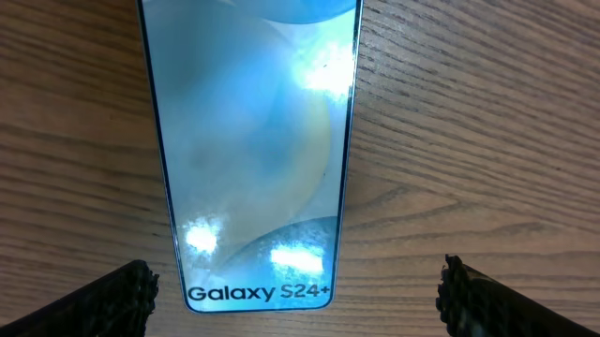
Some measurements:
Distance from camera to point (172, 280) minus distance to point (186, 232): what is it? Answer: 2.3 cm.
Need to know the nearer one: point (579, 260) or point (307, 147). Answer: Point (307, 147).
Estimate the camera's range to point (187, 258). Answer: 13.9 cm.
Which is the closer of the two, point (519, 109) or point (417, 254)? Answer: Point (519, 109).
